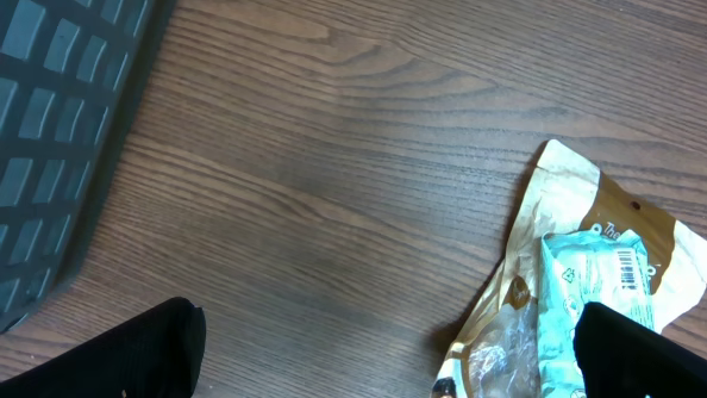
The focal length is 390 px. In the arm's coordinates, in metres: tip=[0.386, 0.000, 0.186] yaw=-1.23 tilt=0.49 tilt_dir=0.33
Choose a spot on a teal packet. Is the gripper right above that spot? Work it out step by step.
Teal packet: at (593, 266)
Going straight down, the gripper lands at: (379, 238)
Offset right in the image ~ 0.132 m
Offset up in the image ~ -0.011 m
Image right, in the arm's axes = (cos(yaw), sin(yaw)) = (cos(-1.23), sin(-1.23)) = (0.334, -0.942)
Image up, in the arm's axes = (-sin(yaw), cos(yaw)) = (0.942, 0.334)
Move = offset right * image right + offset up * image up = 0.132 * (0.334, -0.942) + (-0.011) * (0.942, 0.334) = (0.034, -0.128) m
New position = tip + move = (0.386, 0.000) + (0.034, -0.128) = (0.420, -0.128) m
Length of the move = sqrt(0.034**2 + (-0.128)**2) = 0.132 m
Lined up (within 0.02 m)? 0.132 >= 0.02, so no
